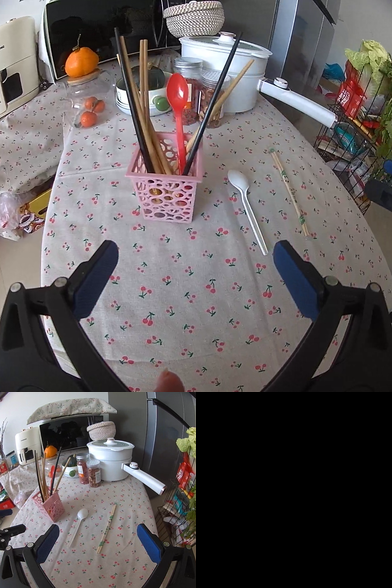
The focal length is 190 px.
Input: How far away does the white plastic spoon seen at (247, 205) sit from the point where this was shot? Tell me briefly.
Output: 28 centimetres or so.
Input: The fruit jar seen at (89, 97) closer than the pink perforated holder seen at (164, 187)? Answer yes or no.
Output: no
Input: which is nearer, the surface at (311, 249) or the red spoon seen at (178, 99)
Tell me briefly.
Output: The red spoon seen at (178, 99), by the look of it.
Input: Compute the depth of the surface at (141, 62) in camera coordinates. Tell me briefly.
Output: That's 16 centimetres.
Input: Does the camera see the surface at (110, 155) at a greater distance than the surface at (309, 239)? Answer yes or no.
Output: yes
